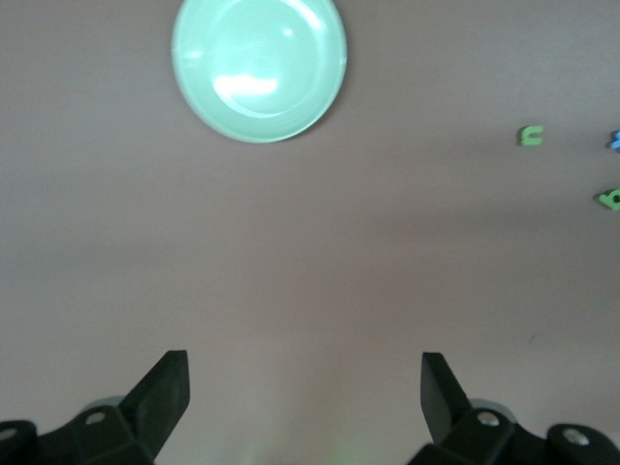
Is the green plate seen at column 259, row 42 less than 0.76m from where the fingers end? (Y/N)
Y
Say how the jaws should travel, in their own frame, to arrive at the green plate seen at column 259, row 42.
0.075m to the left, 0.254m up and 0.335m forward
